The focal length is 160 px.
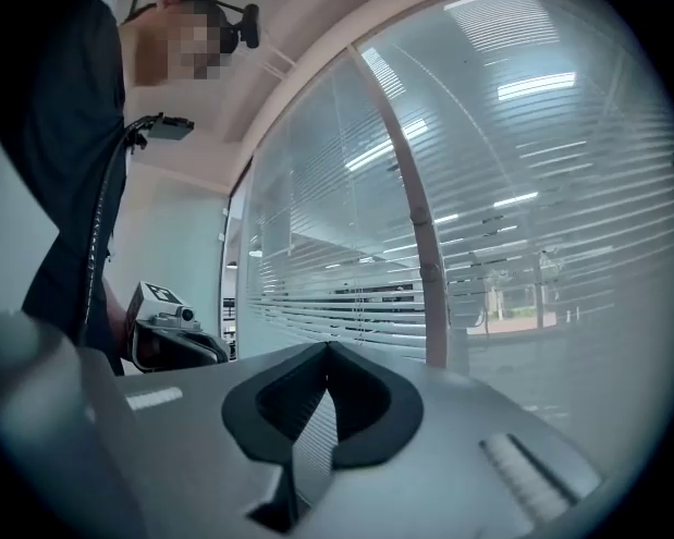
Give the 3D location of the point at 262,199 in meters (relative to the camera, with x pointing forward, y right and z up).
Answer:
(0.911, -0.456, 0.430)

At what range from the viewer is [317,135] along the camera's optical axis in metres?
0.606

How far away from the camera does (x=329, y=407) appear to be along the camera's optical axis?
402 millimetres

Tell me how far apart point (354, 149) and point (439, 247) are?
412mm

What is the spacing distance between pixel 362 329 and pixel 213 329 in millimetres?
1968

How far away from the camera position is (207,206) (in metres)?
1.701

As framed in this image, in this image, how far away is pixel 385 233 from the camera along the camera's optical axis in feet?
1.175

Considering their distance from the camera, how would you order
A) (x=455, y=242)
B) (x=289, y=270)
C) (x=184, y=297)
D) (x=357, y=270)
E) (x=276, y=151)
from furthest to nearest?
(x=184, y=297), (x=276, y=151), (x=289, y=270), (x=357, y=270), (x=455, y=242)

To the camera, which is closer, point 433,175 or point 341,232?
point 433,175

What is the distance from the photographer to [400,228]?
333mm

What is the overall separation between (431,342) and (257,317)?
78.9 cm

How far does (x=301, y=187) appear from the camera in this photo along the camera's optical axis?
63.6cm

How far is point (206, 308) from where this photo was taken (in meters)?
1.553

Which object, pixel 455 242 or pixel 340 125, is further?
pixel 340 125

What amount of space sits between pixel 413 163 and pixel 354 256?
10.13 inches

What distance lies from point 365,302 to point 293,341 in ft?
1.109

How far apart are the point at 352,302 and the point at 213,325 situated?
1.943 metres

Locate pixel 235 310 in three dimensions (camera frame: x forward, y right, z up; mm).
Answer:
(1015, -700, -292)

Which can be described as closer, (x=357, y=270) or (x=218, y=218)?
(x=357, y=270)

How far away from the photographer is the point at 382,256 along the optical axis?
14.17 inches

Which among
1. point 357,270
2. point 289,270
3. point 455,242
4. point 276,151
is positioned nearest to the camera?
point 455,242

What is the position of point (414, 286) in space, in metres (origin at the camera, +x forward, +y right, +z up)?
(0.297, 0.147, -0.034)

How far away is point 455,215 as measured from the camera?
248 mm
